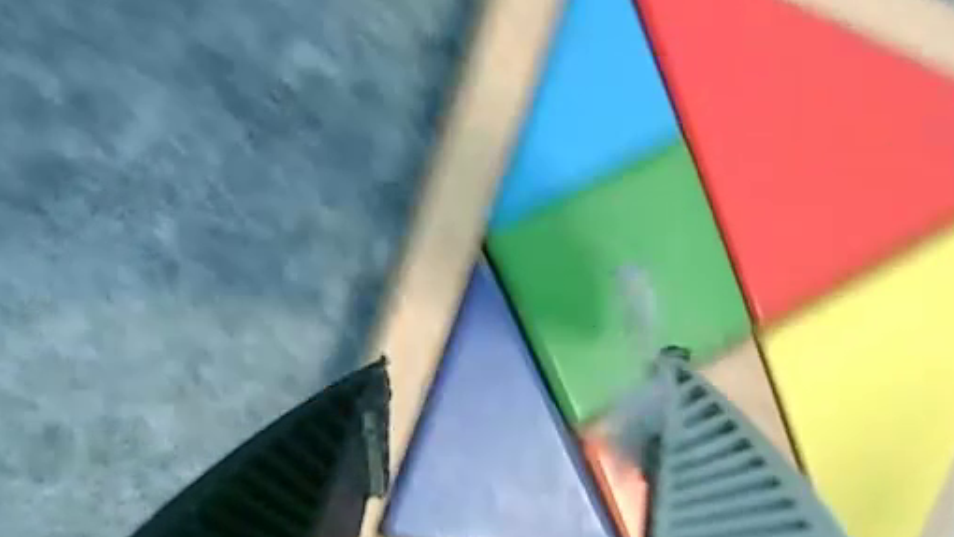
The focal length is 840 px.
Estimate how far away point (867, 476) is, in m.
0.159
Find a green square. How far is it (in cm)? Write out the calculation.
Location: (644, 219)
Edges: (526, 333), (719, 239)
Size in pixels = sqrt((719 - 526)^2 + (333 - 239)^2) = 215 px
Actual size ≈ 3.6 cm
Distance = focal length * actual size / size in pixels = 840 * 3.6 / 215 = 14.1 cm
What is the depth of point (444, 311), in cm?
13.5
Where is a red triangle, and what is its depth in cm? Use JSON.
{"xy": [835, 148], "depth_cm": 14.5}
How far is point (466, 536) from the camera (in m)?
0.149
